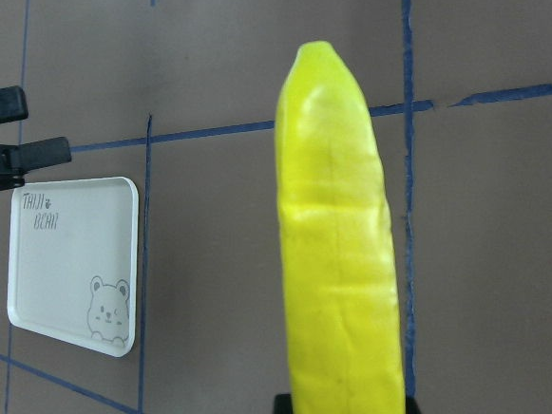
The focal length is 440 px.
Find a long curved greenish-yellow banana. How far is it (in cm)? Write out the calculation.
Position in the image: (336, 238)
Endpoints: (280, 233), (390, 225)
Apparent size = sqrt((390 - 280)^2 + (233 - 225)^2) = 110 px
Real size ≈ 3.2 cm
Distance = focal length * real size / apparent size = 440 * 3.2 / 110 = 12.8 cm
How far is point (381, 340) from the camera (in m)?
0.12
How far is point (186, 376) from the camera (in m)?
0.58
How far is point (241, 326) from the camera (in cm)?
53.9
